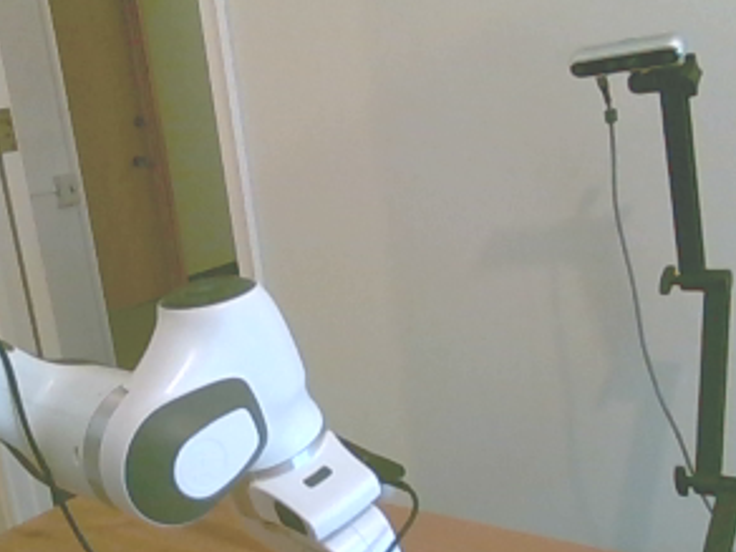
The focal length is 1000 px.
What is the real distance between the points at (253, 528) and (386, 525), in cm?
17.6
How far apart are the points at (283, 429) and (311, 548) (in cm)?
10.7
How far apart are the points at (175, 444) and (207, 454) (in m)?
0.026
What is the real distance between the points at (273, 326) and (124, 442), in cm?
13.2
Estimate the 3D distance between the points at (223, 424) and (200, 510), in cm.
5.8
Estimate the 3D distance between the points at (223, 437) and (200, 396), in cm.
3.0
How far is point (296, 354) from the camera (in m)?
0.708
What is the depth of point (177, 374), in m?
0.650
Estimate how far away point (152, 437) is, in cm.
62.3
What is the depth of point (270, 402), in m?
0.690
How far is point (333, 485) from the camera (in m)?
0.703
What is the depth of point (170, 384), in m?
0.646
